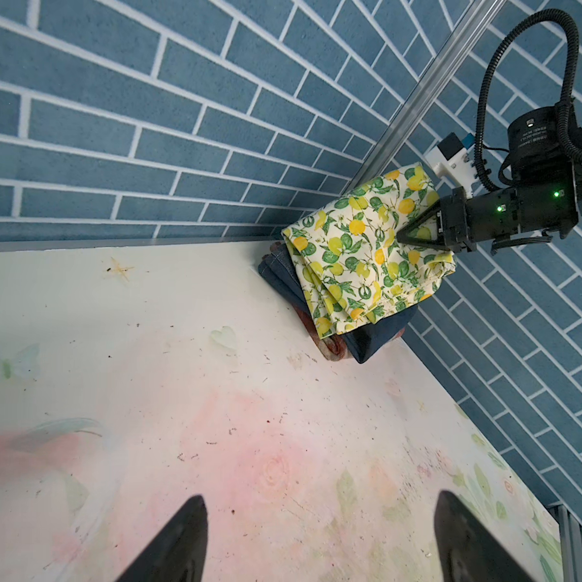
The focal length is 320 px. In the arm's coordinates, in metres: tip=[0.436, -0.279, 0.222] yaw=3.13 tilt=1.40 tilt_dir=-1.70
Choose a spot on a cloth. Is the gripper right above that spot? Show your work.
Cloth: pixel (365, 275)
Going straight down, the gripper lands: below the picture
Gap right in the picture ≈ 0.145 m
Gap up in the picture ≈ 0.360 m
Picture right, in the arm's axes = (cos(yaw), sin(yaw)) = (cos(3.13), sin(3.13)) = (-1.000, 0.012)
Picture up, in the arm's axes = (-sin(yaw), cos(yaw)) = (-0.012, -1.000)
Move = gap right × picture right + gap up × picture up = 0.145 × (-1.000, 0.012) + 0.360 × (-0.012, -1.000) = (-0.149, -0.358) m
Goal = tip + move = (0.436, -0.279) + (-0.149, -0.358) = (0.287, -0.637) m
Length of the move = √((-0.149)² + (-0.358)²) = 0.388 m
Lined up (within 0.02 m)? 0.388 ≥ 0.02, so no
